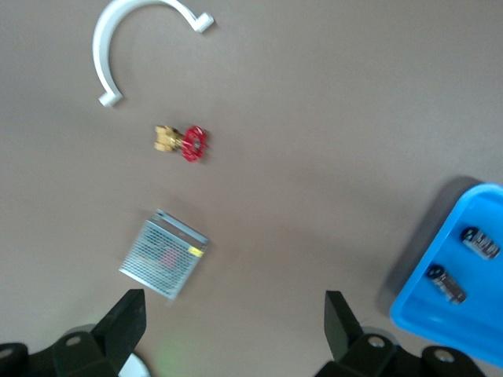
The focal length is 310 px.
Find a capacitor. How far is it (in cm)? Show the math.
Location: (479, 243)
Edges: (474, 250), (486, 236)
Apparent span = sqrt((486 - 474)^2 + (250 - 236)^2) = 18 px
Real span ≈ 2.8 cm
Depth = focal length * real span / apparent span = 310 * 2.8 / 18 = 48.2 cm
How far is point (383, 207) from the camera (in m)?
0.472
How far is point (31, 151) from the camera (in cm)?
49.7
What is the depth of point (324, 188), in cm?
47.2
